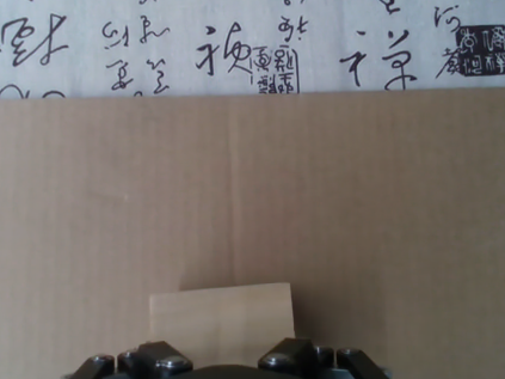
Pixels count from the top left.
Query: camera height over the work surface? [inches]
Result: roughly 11.7 inches
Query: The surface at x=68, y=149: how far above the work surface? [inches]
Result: roughly 0.0 inches
